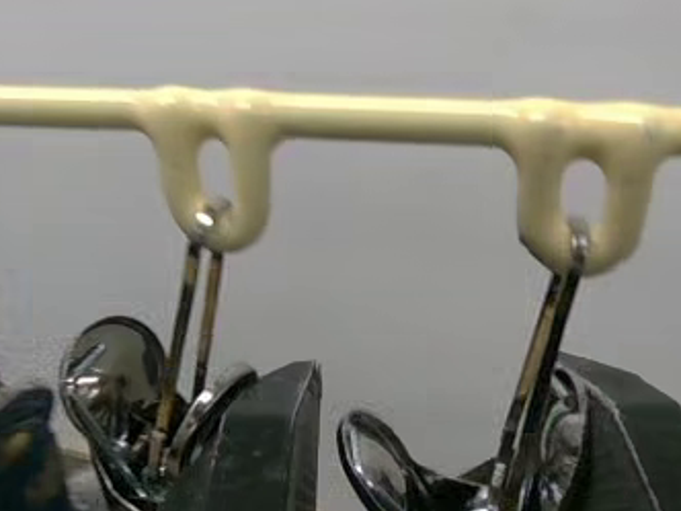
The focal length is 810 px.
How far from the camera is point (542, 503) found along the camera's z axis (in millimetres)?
88

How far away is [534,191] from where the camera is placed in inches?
3.69

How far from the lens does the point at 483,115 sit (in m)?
0.094

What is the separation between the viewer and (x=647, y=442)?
0.247 feet

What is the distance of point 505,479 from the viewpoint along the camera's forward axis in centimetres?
9.4

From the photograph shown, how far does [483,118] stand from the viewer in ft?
0.309

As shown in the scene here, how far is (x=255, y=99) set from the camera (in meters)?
0.099

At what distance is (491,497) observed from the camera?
0.331ft

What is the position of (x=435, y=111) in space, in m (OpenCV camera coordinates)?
(0.012, -0.018, 0.100)

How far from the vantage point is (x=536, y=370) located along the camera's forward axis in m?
0.098
